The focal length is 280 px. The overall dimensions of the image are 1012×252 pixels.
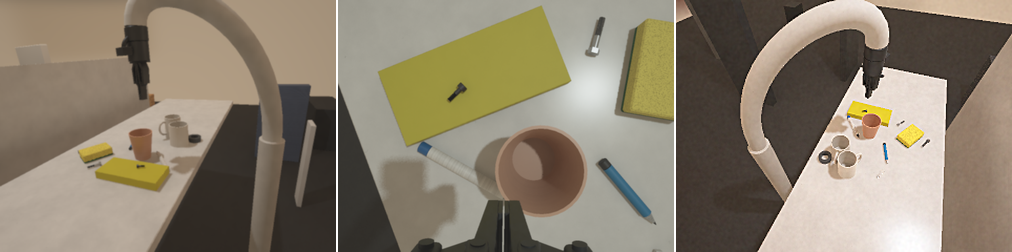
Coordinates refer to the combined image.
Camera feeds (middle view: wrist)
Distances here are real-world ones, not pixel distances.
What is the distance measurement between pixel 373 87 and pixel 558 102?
0.239 m

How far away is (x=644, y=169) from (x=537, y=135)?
150 millimetres

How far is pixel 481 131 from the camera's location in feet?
1.168

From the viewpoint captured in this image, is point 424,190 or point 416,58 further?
point 424,190

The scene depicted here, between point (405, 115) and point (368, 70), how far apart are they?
89 millimetres

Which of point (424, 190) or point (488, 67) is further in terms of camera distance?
point (424, 190)

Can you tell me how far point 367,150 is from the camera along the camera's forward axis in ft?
1.181

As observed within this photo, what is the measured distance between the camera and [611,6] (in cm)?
35.1

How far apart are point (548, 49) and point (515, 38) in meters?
0.042

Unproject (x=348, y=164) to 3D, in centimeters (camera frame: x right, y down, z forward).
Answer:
(-72.2, 17.4, 127.0)

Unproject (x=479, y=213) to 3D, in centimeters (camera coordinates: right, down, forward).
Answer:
(-3.4, 11.1, 35.6)

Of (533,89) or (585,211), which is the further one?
(585,211)

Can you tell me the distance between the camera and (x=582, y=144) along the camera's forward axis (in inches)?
13.88

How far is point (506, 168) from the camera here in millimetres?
298

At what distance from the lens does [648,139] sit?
0.350m

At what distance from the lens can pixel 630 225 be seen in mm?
351

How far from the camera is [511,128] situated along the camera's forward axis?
355 mm

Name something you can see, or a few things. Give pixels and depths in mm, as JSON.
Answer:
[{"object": "box", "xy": [482, 68], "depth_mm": 329}, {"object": "marker", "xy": [459, 168], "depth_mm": 342}, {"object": "sponge", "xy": [651, 71], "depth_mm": 320}, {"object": "bolt", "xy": [458, 91], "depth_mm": 322}, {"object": "cup", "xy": [541, 170], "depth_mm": 350}]
